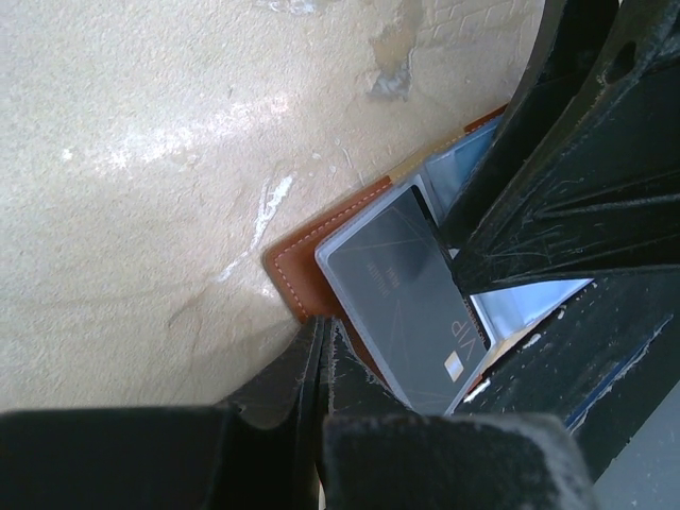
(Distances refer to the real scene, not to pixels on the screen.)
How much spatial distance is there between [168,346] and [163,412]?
0.11 m

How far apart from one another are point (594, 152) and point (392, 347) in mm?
94

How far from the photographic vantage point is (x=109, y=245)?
120 millimetres

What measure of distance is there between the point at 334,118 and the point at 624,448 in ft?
0.90

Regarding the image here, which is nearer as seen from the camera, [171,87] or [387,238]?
[171,87]

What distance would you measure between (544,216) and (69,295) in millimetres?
142

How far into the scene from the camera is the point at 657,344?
27.0cm

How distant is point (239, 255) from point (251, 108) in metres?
0.05

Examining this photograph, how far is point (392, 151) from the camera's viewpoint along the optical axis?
16.5cm

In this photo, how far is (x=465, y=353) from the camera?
0.585 feet

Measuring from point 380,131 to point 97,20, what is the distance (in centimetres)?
9.7

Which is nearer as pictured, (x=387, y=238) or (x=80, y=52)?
(x=80, y=52)

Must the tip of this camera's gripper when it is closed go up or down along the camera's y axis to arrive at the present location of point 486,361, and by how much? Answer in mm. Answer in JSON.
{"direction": "down", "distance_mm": 23}

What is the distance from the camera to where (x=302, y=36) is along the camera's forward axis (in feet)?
0.47

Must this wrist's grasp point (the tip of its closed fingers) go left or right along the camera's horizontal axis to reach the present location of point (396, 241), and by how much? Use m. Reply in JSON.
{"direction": "right", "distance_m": 0.027}

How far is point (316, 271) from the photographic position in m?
0.15

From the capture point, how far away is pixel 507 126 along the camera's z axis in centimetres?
15.0

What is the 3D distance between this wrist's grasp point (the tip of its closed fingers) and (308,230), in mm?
35

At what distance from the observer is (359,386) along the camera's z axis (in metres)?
0.09

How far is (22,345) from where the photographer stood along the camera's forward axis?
4.42 inches

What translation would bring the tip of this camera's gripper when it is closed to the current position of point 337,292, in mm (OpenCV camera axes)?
(5, -12, 1)

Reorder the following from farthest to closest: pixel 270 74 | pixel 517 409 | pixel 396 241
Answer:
pixel 517 409, pixel 396 241, pixel 270 74

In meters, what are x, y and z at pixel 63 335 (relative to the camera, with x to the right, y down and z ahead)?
(-0.081, 0.022, 0.116)

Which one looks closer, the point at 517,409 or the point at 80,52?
the point at 80,52

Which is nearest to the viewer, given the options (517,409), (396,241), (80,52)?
(80,52)

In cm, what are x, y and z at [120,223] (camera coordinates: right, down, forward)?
(-6.7, -1.0, 12.1)

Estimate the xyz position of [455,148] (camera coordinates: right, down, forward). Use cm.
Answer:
(4.5, -4.6, 17.1)
